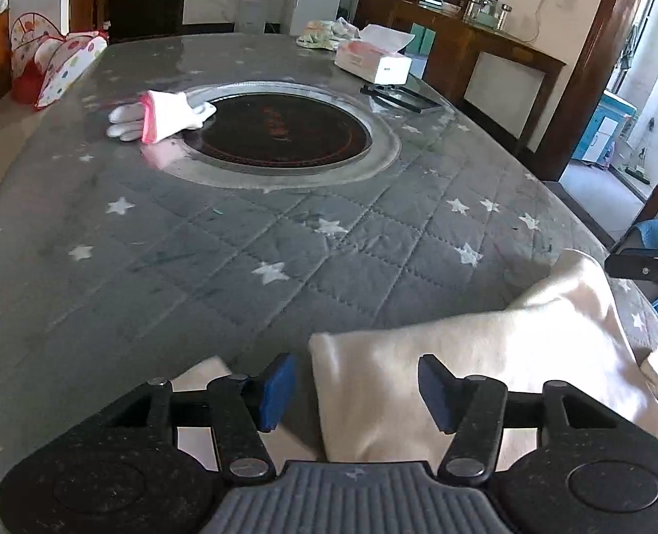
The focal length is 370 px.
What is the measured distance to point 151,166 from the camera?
324 mm

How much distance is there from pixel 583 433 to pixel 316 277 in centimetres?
20.8

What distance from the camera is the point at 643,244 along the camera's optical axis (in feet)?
2.430

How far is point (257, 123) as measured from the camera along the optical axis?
1.386 ft

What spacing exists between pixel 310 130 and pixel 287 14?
12.637ft

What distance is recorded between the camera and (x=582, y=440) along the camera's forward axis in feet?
0.183

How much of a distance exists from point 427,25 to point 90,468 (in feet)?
6.932

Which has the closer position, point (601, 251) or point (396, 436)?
point (396, 436)

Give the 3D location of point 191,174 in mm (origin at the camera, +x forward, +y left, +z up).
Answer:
(324, 130, 87)

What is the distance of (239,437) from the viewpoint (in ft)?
0.229

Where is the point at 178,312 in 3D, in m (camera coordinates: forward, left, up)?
(0.217, 0.094, -0.028)

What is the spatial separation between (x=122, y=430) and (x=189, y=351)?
140mm

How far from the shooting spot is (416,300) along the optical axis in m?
0.255

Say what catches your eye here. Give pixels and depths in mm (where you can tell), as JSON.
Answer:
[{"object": "glove", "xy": [161, 114], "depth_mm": 341}, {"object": "cream garment", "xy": [479, 370]}]

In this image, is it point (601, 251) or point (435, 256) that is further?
point (601, 251)

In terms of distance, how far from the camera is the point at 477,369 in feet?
0.629

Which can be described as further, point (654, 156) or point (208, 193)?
point (654, 156)

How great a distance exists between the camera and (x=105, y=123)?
1.246 feet
